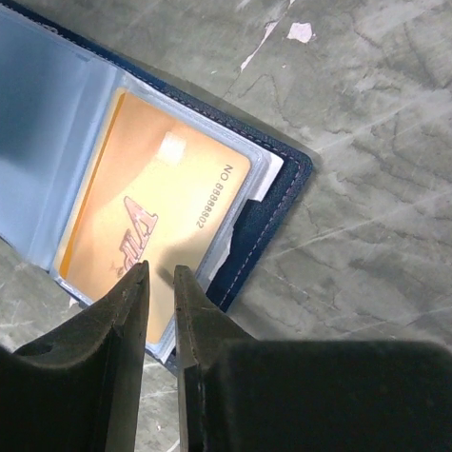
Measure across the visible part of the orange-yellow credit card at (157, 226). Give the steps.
Physical size ~ 5.6 cm
Endpoints: (83, 187), (205, 252)
Size in the image = sqrt((205 - 83)**2 + (252 - 187)**2) = 138 px
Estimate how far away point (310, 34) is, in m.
0.129
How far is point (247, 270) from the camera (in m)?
0.152
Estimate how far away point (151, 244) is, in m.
0.158
